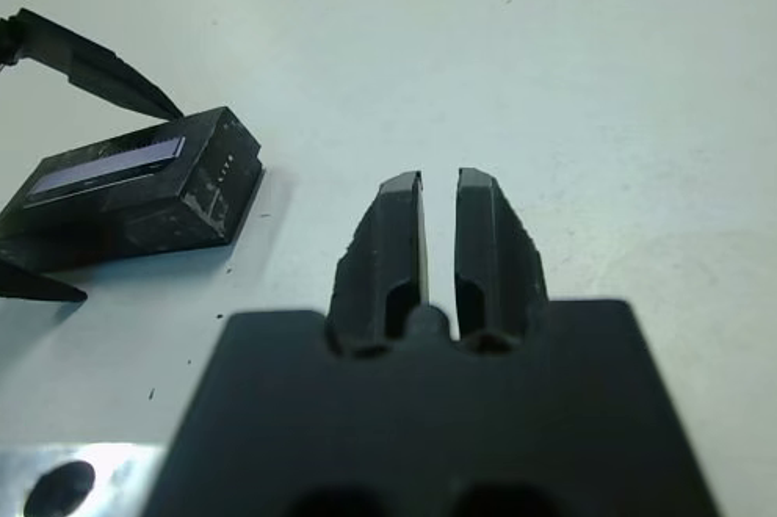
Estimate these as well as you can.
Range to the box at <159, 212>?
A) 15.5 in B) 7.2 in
B) 7.2 in
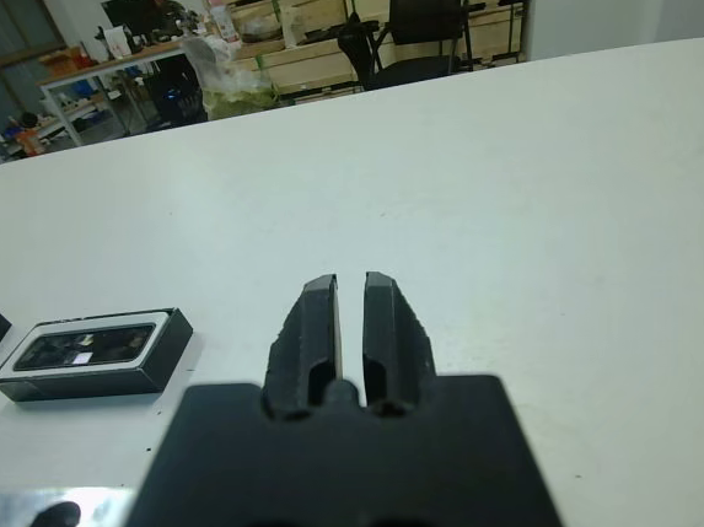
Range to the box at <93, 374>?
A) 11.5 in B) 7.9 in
B) 7.9 in
